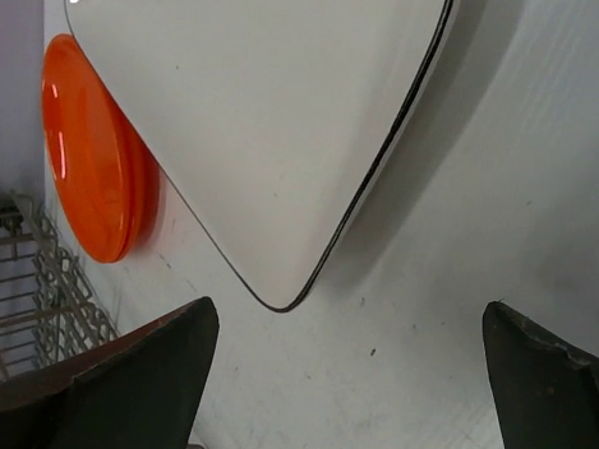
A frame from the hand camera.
Compute the depth of the plate seen at [266, 66] in camera coordinates. Give it in cm. Answer: 22.1 cm.
